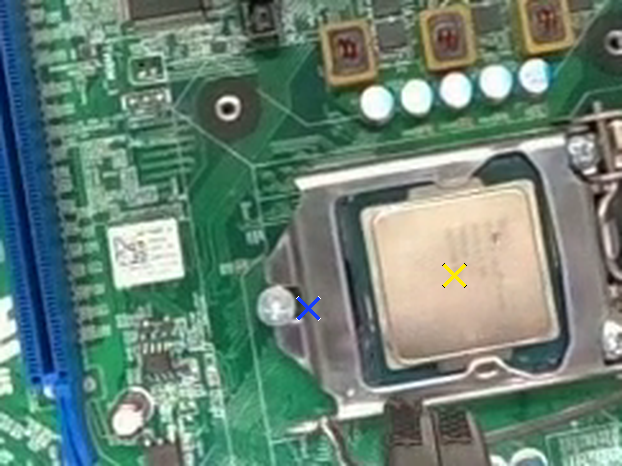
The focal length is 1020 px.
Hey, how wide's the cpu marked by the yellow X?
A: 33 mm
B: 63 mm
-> A
